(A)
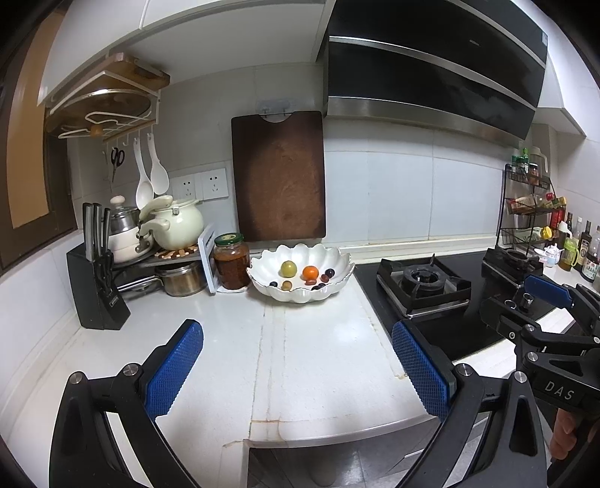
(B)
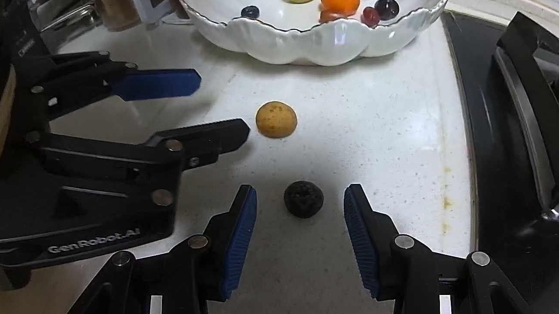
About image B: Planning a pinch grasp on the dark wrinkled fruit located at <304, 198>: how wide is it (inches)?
0.9 in.

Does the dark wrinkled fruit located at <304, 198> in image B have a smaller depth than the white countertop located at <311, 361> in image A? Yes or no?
Yes.

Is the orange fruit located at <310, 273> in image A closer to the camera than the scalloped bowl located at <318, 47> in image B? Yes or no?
No.

